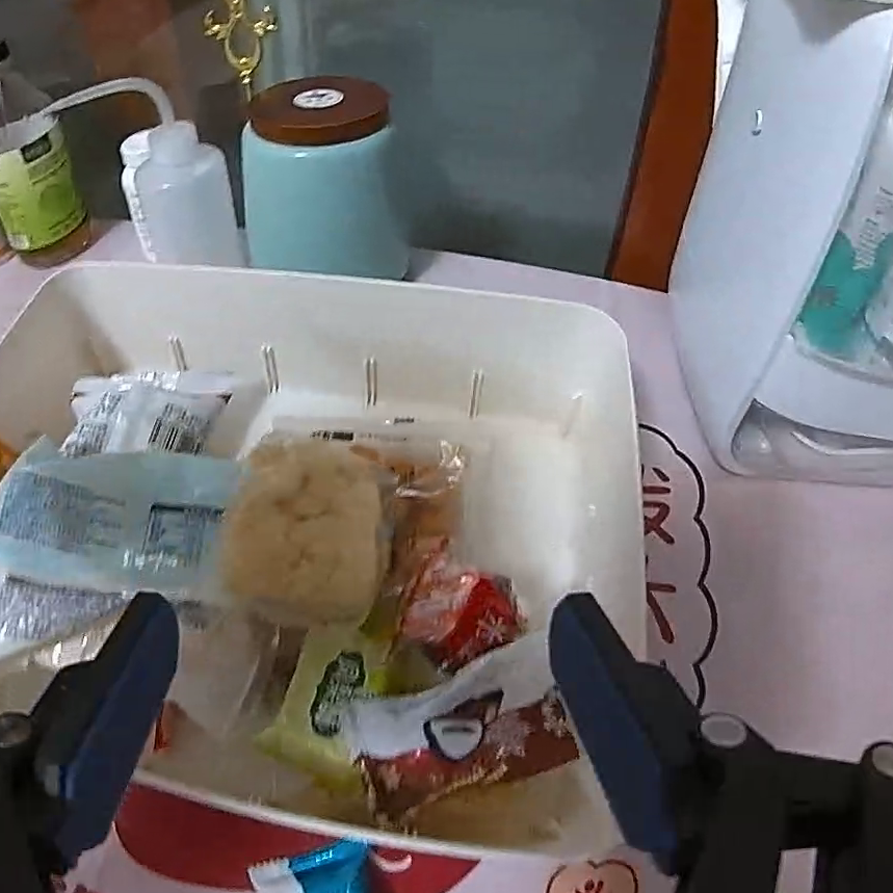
Let's figure out how wide the red foil snack packet seen at (x=455, y=610) is.
Around 1.7 in
How far is the red foil snack packet seen at (x=455, y=610) located from the blue packet seen at (x=317, y=892)?
Around 5.0 in
What's the z-distance of the blue packet seen at (x=317, y=892) from the camera?
Around 7.9 in
